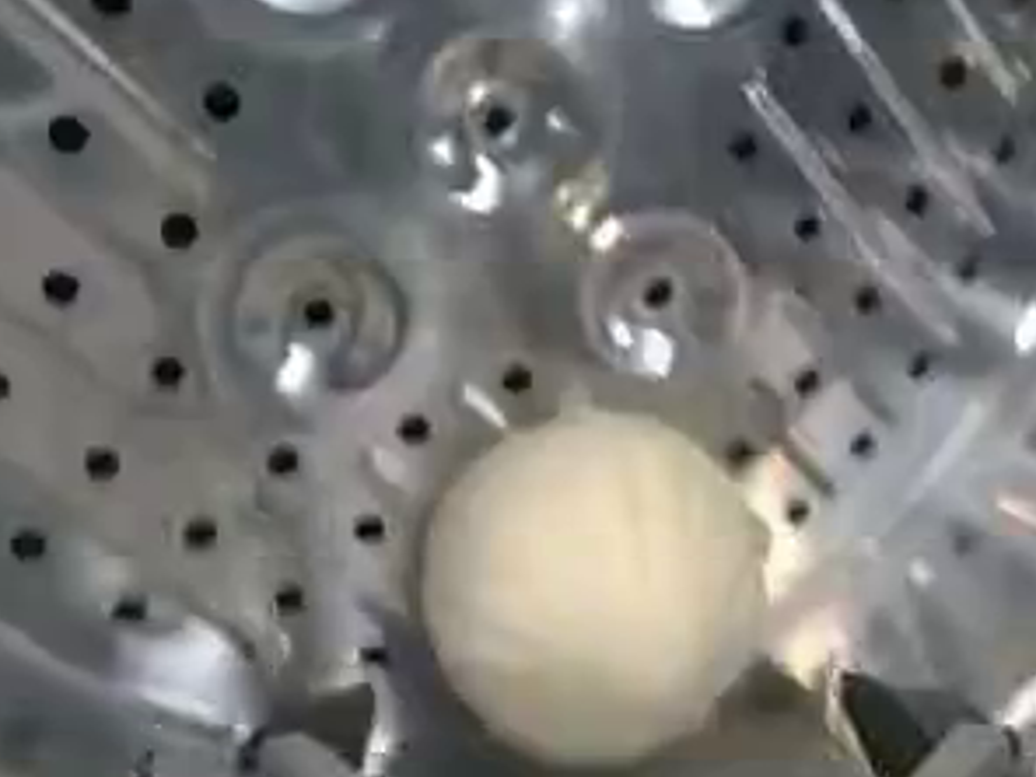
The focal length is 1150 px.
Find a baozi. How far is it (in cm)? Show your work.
Location: (593, 586)
Edge pixels: (595, 407), (595, 764)
Span in the image = 764 - 407 = 357 px
Physical span: about 7.1 cm
Depth = focal length * physical span / span in the image = 1150 * 7.1 / 357 = 22.9 cm
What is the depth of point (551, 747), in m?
0.23
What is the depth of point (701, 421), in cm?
25.8
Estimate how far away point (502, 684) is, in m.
0.22
